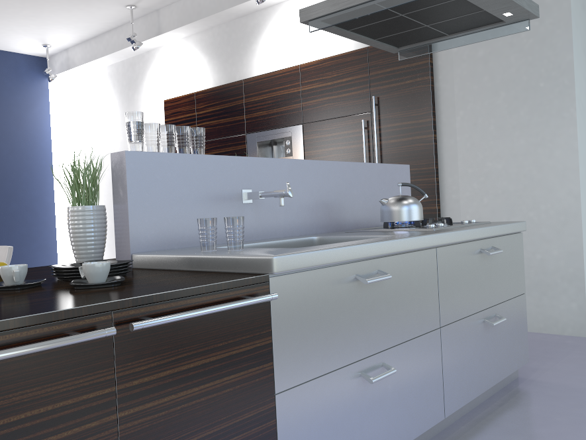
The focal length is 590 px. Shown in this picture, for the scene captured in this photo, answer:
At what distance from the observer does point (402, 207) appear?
9.81 feet

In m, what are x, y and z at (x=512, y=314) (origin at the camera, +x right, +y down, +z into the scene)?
(1.21, 0.52, 3.28)

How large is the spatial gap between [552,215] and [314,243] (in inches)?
96.3

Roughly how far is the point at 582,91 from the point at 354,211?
2.33 meters

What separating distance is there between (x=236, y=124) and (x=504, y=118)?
2933mm

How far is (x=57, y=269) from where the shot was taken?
188 centimetres

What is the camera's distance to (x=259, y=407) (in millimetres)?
1715

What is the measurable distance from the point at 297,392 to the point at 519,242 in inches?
81.0

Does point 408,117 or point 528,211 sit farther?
point 408,117

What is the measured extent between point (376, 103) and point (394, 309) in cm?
336

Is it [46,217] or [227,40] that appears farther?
[46,217]

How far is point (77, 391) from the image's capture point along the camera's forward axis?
1.27 meters

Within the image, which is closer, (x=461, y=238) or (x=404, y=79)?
(x=461, y=238)

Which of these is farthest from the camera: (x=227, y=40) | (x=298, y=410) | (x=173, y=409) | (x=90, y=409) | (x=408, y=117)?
(x=227, y=40)

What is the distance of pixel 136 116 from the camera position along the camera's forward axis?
2.27m

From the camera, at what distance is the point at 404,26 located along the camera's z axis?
330 centimetres

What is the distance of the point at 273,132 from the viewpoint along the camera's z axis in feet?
20.2

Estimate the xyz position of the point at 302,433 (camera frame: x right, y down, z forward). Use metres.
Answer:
(0.03, 0.67, 1.86)

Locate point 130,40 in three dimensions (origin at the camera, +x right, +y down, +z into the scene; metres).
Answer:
(-1.89, -2.08, 6.73)

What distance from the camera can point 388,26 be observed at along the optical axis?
3.30 m

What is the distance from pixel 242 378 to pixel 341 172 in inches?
71.8

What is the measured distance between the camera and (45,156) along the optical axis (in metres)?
8.57

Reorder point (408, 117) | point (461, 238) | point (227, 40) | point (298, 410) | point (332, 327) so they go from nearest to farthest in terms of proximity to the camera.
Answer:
point (298, 410) → point (332, 327) → point (461, 238) → point (408, 117) → point (227, 40)
